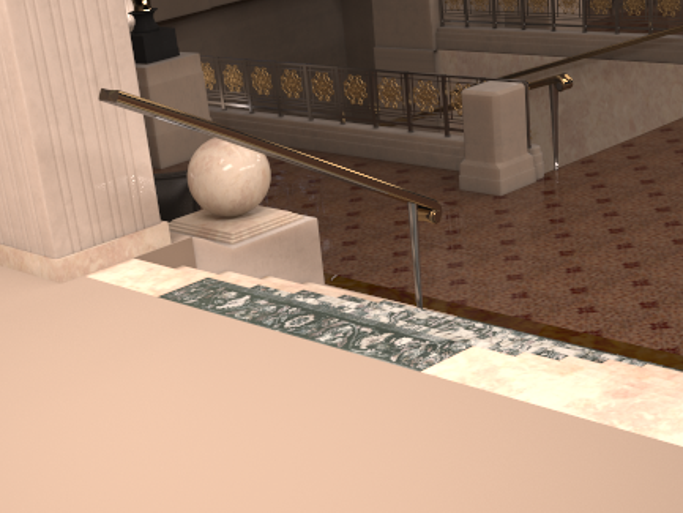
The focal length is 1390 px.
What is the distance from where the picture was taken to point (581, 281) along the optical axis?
30.8 feet

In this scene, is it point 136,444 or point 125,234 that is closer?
point 136,444

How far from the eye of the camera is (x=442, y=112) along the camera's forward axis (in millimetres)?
12800

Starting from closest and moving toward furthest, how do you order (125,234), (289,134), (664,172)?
(125,234)
(664,172)
(289,134)

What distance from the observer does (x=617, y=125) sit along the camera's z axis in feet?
53.5

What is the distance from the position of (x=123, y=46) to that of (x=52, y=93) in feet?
1.61

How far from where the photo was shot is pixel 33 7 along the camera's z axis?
7059 millimetres

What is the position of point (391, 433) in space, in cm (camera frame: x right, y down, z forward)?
(19, 65, 515)

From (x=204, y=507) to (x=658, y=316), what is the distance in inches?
182

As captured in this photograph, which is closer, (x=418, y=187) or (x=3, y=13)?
(x=3, y=13)

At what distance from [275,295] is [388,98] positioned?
6387 millimetres

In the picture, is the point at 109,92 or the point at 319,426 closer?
the point at 319,426

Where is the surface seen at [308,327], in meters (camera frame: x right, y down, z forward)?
(-0.15, 0.32, 6.32)

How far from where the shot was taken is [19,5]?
700cm

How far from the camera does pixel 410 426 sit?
519 centimetres

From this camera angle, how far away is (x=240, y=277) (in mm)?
7986

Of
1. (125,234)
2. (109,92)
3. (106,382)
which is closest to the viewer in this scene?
(106,382)

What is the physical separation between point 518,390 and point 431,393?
0.34 meters

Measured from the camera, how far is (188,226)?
8565mm

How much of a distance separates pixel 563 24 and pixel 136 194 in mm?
9988

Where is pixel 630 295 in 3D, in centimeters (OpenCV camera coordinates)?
(184, 26, 903)

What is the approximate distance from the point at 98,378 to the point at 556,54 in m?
11.6

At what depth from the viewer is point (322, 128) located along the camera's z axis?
13.6 metres
